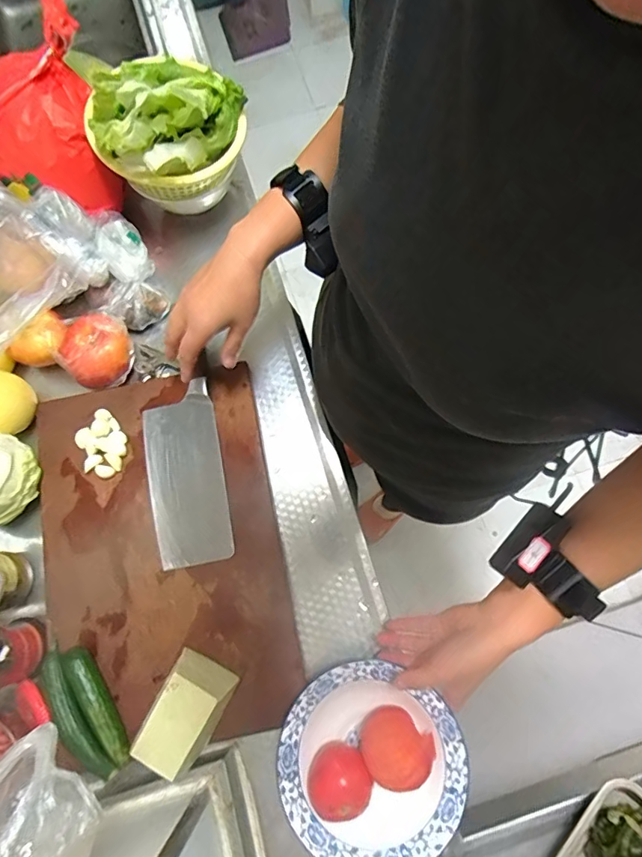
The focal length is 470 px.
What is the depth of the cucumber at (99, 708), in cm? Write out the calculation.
Edge pixels: (70, 648), (123, 766)
Physical size ~ 13.3 cm
Size in pixels = sqrt((123 - 70)**2 + (766 - 648)**2) = 129 px
Depth = focal length * physical size / size in pixels = 470 * 13.3 / 129 = 48.5 cm
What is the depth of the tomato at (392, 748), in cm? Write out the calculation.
Edge pixels: (395, 706), (395, 792)
Physical size ~ 8.5 cm
Size in pixels = 792 - 706 = 86 px
Depth = focal length * physical size / size in pixels = 470 * 8.5 / 86 = 46.5 cm
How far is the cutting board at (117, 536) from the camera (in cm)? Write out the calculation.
Edge pixels: (153, 381), (217, 740)
Physical size ~ 41.5 cm
Size in pixels = sqrt((217 - 153)**2 + (740 - 381)**2) = 365 px
Depth = focal length * physical size / size in pixels = 470 * 41.5 / 365 = 53.4 cm
